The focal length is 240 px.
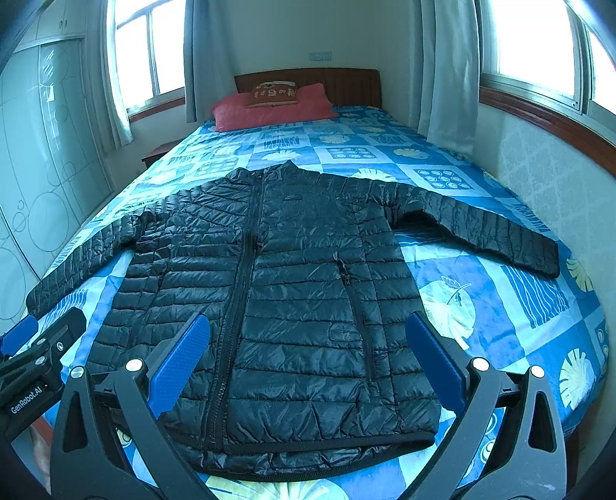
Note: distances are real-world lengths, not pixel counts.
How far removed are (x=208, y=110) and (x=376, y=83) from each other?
1.36m

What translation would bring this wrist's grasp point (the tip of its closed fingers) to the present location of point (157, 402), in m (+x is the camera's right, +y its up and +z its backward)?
(-0.052, -0.016, 0.074)

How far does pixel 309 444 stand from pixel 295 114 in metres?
1.52

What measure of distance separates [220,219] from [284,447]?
0.43 m

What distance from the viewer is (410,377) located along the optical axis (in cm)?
21.9

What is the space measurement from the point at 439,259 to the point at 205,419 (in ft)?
1.34

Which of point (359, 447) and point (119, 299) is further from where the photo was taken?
point (119, 299)

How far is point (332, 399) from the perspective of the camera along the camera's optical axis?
0.21 m

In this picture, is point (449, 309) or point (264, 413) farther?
point (449, 309)

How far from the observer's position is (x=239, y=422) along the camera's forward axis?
18.0cm

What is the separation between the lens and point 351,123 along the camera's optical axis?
120.7 cm

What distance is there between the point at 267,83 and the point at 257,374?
1.73 meters

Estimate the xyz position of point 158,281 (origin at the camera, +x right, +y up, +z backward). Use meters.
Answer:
(-0.255, -0.056, -0.348)

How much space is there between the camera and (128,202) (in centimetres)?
62.2

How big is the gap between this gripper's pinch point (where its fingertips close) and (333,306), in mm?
180

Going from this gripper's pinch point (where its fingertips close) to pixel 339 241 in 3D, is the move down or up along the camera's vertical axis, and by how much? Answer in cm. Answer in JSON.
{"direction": "up", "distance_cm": 4.9}

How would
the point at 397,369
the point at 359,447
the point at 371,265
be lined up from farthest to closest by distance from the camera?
1. the point at 371,265
2. the point at 397,369
3. the point at 359,447

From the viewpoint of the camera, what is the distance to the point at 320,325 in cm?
27.9

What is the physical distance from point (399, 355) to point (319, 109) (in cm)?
150.0

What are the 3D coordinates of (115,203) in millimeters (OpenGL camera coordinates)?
(-697, 165, -642)

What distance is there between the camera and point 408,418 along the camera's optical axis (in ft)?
0.59

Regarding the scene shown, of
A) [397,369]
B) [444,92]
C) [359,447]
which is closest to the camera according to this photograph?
[359,447]

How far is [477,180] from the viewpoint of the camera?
0.59m

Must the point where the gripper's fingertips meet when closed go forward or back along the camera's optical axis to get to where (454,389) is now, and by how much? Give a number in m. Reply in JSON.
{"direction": "back", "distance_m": 0.070}

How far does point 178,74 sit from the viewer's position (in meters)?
1.46

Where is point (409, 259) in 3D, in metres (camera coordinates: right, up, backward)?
(0.171, -0.017, -0.371)
